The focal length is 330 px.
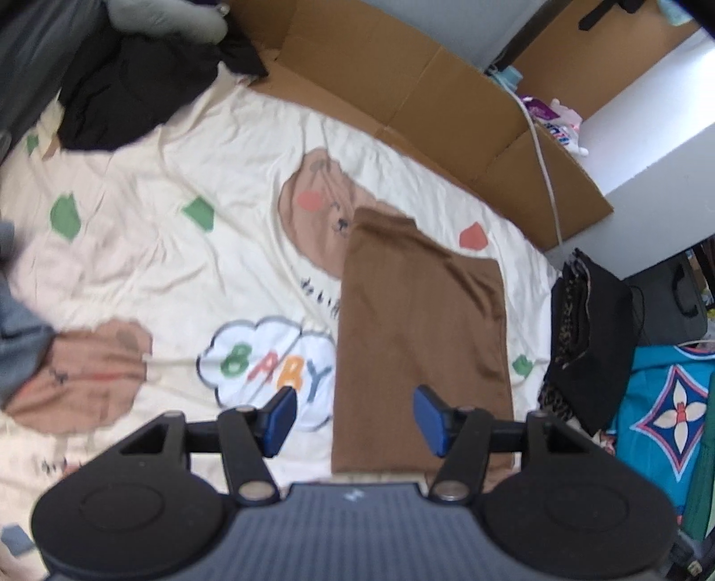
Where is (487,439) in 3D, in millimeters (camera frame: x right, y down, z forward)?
(34, 32, 76)

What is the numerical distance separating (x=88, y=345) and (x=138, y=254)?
0.372 ft

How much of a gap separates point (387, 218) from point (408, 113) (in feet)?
0.868

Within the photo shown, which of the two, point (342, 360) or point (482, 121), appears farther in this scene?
point (482, 121)

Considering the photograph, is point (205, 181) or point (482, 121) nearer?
point (205, 181)

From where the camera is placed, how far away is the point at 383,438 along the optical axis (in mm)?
343

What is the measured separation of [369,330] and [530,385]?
0.969 feet

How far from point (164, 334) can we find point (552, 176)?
2.021ft

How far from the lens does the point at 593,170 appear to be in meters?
0.478

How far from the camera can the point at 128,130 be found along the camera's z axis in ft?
1.075

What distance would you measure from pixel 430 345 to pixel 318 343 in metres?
0.135

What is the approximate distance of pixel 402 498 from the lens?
61 millimetres

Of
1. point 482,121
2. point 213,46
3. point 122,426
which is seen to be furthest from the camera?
point 482,121

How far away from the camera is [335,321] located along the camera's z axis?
0.390 meters

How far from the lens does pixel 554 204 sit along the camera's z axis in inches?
20.08

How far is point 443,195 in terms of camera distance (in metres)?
0.506

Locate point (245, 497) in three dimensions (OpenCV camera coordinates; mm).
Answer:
(-22, 37, 58)

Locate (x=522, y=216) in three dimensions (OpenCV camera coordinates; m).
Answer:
(0.329, -0.192, 0.581)

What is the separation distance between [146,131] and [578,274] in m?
0.743

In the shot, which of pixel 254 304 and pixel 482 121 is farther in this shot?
pixel 482 121

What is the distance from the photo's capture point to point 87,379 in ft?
0.844

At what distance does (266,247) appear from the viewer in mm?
371

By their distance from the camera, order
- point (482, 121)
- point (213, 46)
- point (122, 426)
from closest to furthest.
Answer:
1. point (122, 426)
2. point (213, 46)
3. point (482, 121)
